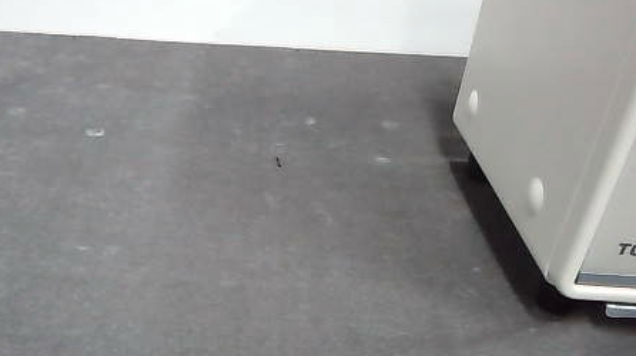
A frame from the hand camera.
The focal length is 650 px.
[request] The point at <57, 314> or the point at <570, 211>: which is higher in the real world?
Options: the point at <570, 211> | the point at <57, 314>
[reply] the point at <570, 211>
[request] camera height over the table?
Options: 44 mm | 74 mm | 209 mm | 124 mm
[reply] 209 mm
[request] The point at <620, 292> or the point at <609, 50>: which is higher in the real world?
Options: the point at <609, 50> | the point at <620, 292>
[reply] the point at <609, 50>
